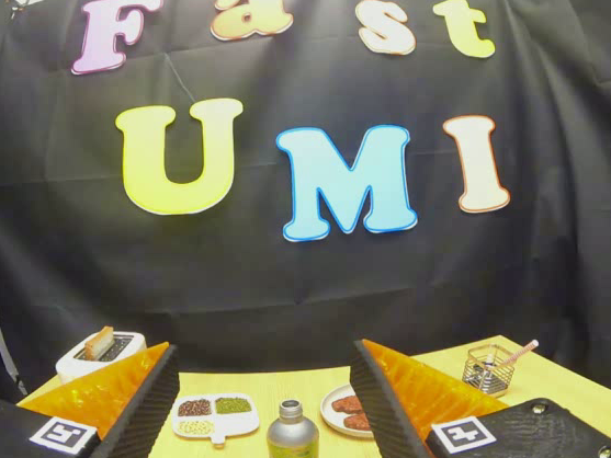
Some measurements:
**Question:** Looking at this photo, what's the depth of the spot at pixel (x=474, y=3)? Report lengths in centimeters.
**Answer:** 92.6 cm

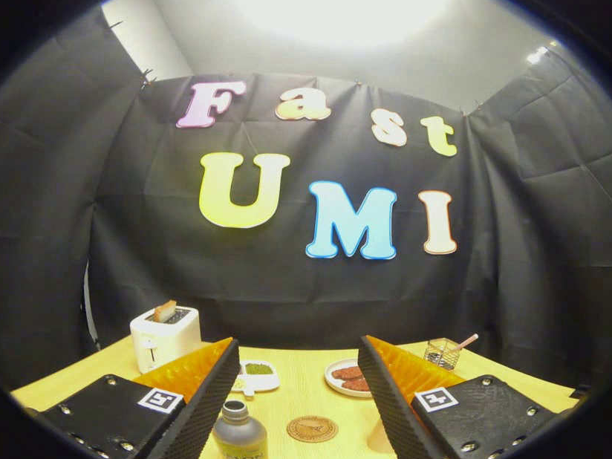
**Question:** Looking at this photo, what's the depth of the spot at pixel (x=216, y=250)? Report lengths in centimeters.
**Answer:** 73.5 cm

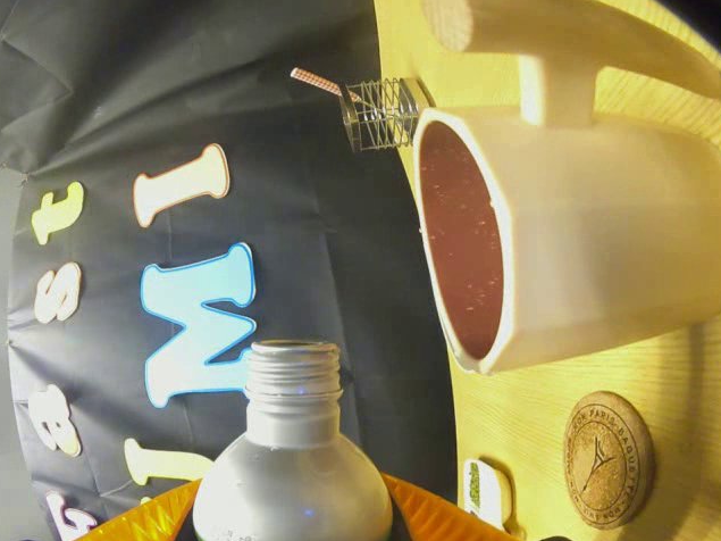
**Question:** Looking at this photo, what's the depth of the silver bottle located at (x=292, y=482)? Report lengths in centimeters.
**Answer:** 8.1 cm

